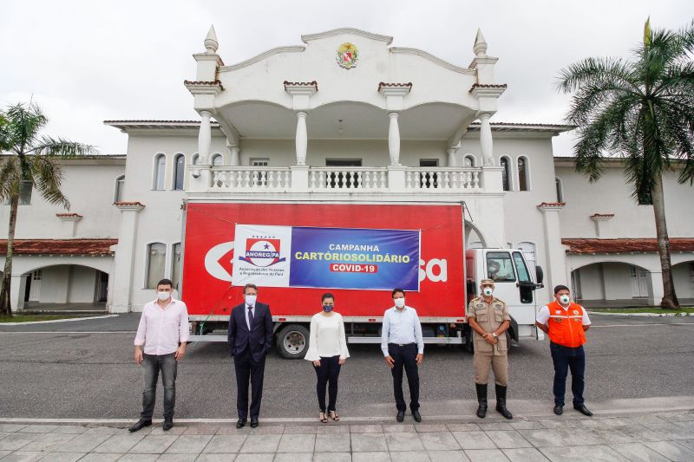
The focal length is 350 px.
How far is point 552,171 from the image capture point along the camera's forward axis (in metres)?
16.4

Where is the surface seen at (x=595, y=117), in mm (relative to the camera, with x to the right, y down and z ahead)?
(10489, -4796, 14586)

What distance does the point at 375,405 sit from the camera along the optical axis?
5.20 m

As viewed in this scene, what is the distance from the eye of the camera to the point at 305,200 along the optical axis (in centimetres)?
795

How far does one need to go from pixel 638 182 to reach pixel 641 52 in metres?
5.51

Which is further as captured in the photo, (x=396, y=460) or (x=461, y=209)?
(x=461, y=209)

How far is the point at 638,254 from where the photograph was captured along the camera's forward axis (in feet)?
53.2

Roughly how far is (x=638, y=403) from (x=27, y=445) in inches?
320

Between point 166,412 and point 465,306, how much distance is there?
5859mm

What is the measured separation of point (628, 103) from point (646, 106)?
81 centimetres

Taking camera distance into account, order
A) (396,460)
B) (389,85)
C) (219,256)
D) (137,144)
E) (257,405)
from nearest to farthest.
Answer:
1. (396,460)
2. (257,405)
3. (219,256)
4. (389,85)
5. (137,144)

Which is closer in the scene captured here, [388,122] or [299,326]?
[299,326]

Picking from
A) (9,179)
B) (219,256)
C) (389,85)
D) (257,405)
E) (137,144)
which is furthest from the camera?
(137,144)

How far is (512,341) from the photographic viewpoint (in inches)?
341

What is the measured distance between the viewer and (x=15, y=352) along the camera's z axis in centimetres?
859

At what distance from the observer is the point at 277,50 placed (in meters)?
11.9

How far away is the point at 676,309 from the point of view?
1438 centimetres

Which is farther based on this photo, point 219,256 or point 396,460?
point 219,256

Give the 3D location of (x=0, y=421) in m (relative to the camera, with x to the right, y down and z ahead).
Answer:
(-4.56, 2.51, 4.55)

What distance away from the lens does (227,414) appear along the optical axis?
15.9 feet

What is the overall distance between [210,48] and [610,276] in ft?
72.2

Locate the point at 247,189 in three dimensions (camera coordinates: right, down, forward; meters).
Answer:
(-3.09, -1.30, 10.75)

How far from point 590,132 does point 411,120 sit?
26.0 feet
